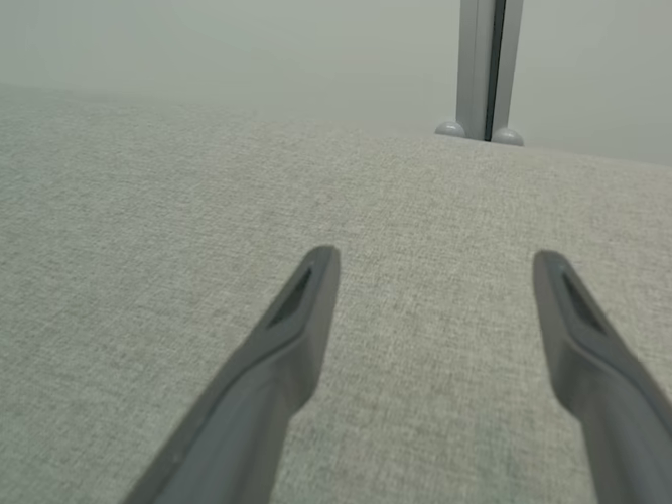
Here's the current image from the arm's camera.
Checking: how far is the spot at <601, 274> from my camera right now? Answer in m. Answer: 0.176 meters or so.
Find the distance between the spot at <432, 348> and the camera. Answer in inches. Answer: Roughly 6.2 inches from the viewpoint.
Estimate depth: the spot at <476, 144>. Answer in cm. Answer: Looks like 28.6 centimeters.
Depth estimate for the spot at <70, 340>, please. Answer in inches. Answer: The spot at <70, 340> sits about 7.1 inches away.
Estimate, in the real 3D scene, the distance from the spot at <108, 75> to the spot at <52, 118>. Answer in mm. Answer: It's about 483 millimeters.
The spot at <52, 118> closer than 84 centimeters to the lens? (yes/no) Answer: yes
